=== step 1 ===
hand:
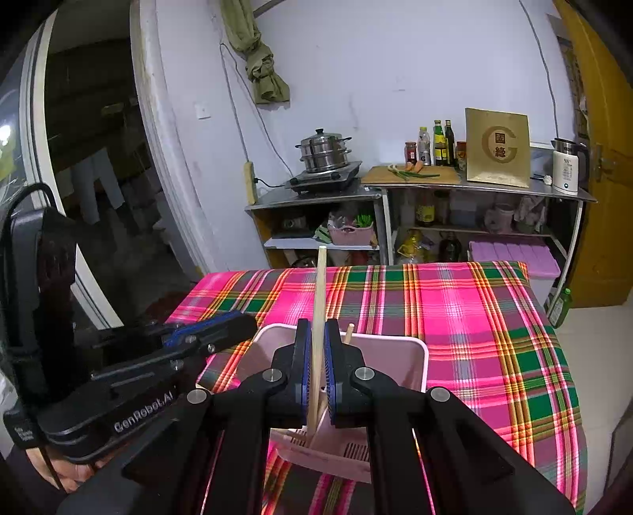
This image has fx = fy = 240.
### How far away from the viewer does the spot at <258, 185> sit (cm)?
Roughly 133.8 cm

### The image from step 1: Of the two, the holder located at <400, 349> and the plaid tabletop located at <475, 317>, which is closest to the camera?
The holder

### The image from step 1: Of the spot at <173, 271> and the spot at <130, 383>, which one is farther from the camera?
The spot at <173, 271>

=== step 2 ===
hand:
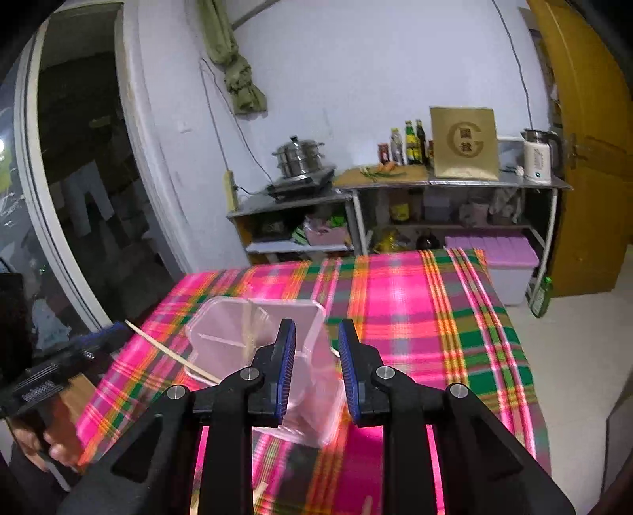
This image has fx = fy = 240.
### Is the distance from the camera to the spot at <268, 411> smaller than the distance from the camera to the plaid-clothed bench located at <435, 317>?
Yes

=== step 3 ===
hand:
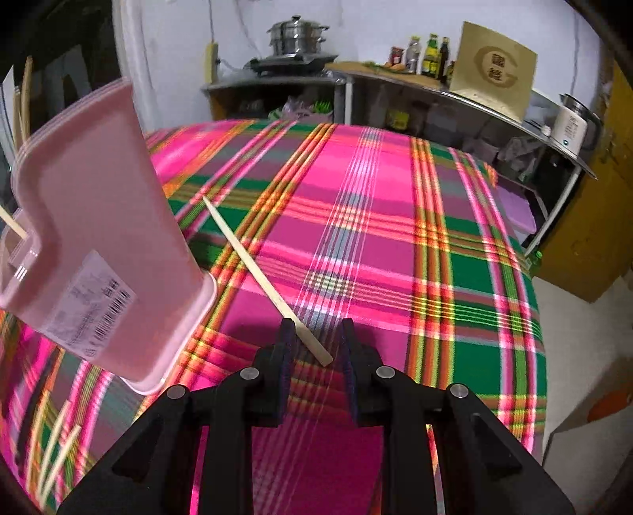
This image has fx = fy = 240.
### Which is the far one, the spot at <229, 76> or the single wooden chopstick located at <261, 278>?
The spot at <229, 76>

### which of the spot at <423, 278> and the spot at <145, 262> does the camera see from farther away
The spot at <423, 278>

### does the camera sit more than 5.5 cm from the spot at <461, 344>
Yes

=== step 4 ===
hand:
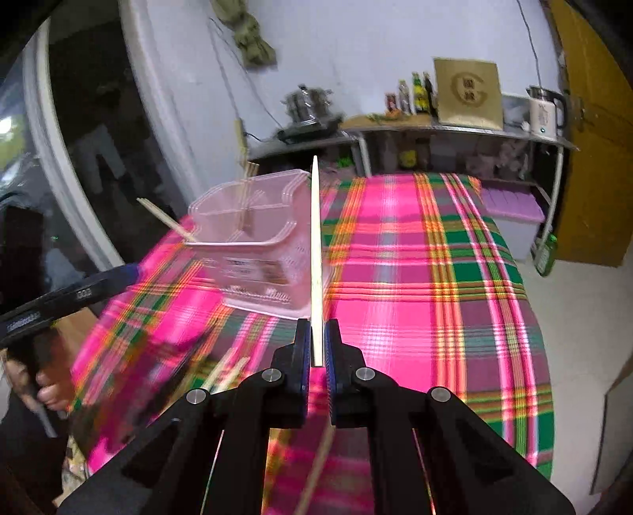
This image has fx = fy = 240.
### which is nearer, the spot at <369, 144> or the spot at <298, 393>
The spot at <298, 393>

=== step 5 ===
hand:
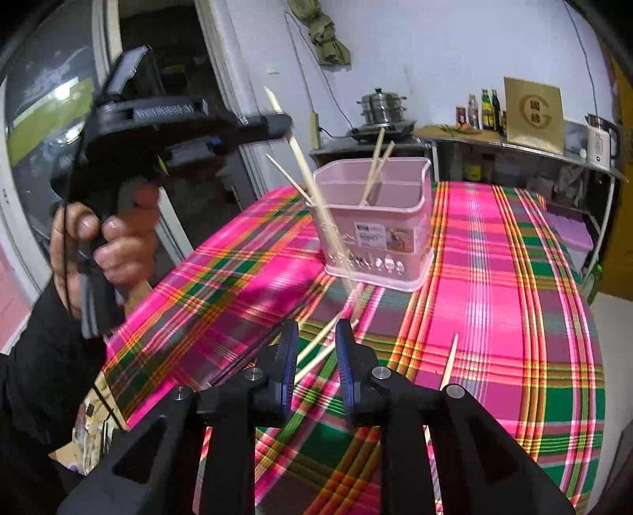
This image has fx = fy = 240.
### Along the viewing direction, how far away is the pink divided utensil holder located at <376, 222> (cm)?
Roughly 25.6 cm

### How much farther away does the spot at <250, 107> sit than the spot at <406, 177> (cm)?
Roughly 77.5 cm

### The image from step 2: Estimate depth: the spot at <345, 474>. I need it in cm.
Roughly 18.3 cm

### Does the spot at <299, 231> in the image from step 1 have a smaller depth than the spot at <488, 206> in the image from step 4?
No

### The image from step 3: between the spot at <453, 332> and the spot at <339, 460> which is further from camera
The spot at <453, 332>

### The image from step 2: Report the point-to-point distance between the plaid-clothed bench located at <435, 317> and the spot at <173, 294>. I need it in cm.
Roughly 65.2 cm

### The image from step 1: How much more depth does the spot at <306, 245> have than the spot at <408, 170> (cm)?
Roughly 35.9 cm

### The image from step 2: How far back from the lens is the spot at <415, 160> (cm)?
Roughly 120.3 cm

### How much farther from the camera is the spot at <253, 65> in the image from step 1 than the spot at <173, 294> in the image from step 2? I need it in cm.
45.7 cm

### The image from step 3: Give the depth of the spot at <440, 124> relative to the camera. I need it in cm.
Roughly 92.5 cm

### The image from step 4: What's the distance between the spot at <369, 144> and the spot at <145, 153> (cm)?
Roughly 270.0 cm

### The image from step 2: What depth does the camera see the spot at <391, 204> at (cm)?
Roughly 133.0 cm

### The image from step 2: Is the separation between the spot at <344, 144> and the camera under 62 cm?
No

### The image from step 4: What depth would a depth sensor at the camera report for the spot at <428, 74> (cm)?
Roughly 92.8 cm

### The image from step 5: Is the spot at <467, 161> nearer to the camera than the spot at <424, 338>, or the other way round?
The spot at <424, 338>

